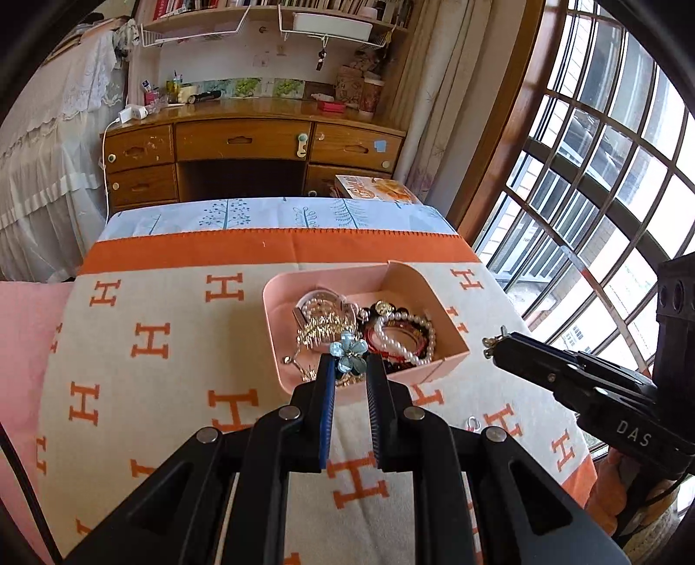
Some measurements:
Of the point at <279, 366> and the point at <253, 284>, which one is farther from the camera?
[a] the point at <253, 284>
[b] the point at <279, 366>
a
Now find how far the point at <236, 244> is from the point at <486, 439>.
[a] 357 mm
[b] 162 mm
a
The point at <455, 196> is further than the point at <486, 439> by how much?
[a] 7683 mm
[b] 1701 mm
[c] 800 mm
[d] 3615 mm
c
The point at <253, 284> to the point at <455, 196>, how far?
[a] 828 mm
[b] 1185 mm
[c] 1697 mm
a
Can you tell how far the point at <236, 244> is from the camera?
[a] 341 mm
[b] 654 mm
a
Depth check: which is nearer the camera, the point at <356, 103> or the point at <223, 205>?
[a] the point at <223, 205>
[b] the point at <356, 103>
a
